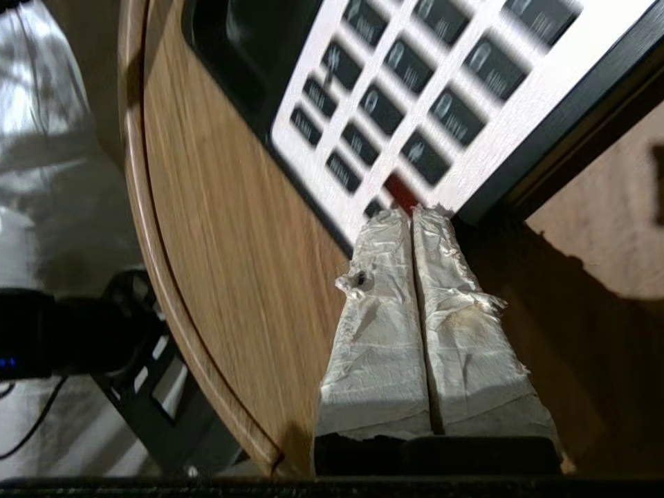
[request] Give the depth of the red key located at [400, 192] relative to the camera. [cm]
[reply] 13.3 cm.
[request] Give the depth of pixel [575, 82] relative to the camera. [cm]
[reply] 9.1 cm.
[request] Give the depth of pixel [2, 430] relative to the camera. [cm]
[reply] 71.8 cm.
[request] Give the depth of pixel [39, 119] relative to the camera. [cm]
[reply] 42.7 cm.
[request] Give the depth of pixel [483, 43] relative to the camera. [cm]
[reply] 10.2 cm.
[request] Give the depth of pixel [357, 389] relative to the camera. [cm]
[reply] 7.5 cm.
